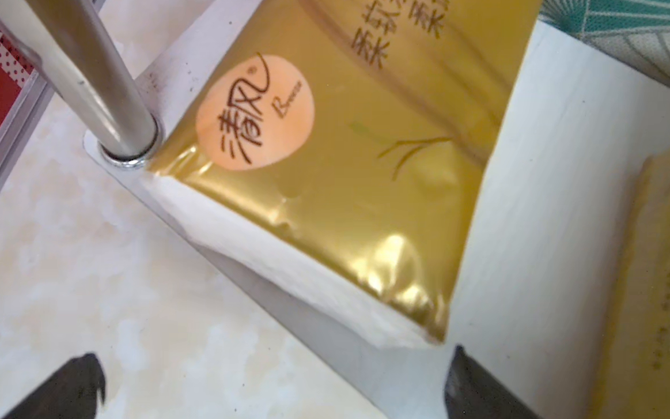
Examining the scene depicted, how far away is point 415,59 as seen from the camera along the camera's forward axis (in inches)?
4.18

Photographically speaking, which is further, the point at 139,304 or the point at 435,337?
the point at 139,304

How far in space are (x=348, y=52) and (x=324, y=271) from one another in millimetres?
54

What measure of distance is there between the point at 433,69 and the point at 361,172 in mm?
35

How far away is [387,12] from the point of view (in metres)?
0.11

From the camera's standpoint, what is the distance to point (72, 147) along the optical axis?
0.22m

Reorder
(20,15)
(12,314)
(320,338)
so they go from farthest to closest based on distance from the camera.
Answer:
1. (12,314)
2. (320,338)
3. (20,15)

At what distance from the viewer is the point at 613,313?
173 mm

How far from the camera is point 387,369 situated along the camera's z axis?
0.16 meters

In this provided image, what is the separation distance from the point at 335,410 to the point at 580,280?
0.407ft

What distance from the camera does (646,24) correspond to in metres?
0.21

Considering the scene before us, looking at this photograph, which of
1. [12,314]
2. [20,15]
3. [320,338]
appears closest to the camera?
[20,15]

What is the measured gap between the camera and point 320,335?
6.12 inches

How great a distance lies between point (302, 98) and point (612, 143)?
17.2cm

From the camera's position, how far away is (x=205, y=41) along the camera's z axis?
0.19 metres

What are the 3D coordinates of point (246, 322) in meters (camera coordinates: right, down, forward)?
(-0.050, 0.057, 0.216)

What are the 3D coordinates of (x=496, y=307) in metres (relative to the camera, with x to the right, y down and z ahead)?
(0.062, 0.035, 0.174)

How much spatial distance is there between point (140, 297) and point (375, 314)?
0.16 metres

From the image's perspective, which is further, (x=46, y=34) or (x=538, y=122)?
(x=538, y=122)

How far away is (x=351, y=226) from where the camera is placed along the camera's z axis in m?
0.09

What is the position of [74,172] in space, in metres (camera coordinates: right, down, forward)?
(-0.164, -0.021, 0.220)

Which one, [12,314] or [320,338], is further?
[12,314]

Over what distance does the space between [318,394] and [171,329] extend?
8.3 centimetres
